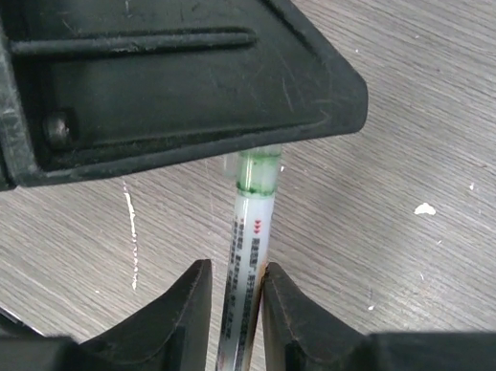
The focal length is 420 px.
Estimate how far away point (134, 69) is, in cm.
8.4
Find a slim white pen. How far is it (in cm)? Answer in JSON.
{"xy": [257, 163], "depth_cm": 11.2}
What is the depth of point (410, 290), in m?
0.23
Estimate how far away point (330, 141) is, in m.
0.24
